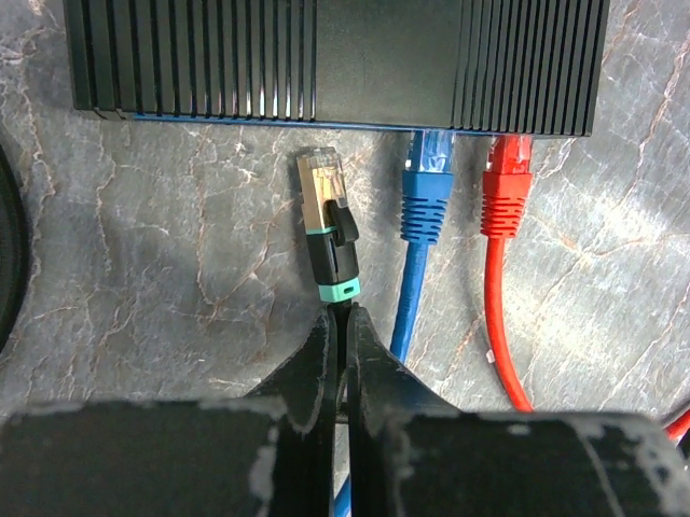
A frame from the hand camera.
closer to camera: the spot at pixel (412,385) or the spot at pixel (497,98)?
the spot at pixel (412,385)
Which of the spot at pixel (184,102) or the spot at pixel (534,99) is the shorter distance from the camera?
the spot at pixel (184,102)
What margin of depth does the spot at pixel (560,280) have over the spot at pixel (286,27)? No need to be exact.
8 cm
